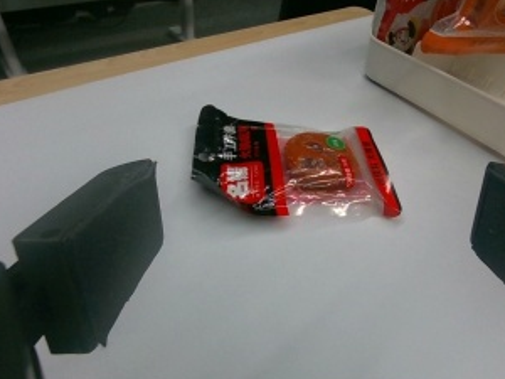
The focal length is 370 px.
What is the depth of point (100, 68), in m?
0.392
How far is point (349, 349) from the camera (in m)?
0.206
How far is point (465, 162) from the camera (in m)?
0.349
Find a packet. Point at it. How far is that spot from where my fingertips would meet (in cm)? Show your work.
Where the fingertips would meet: pixel (310, 181), depth ~ 10.8 cm
Packet: pixel (285, 169), depth ~ 28.0 cm
Forward = object depth - fingertip depth = 28.0 - 10.8 = 17.2 cm
Right of the fingertips ~ -1.2 cm
Down from the fingertips ~ -1.7 cm
Total distance = sqrt(forward**2 + right**2 + down**2) = sqrt(17.2**2 + (-1.2)**2 + (-1.7)**2) = 17.3 cm
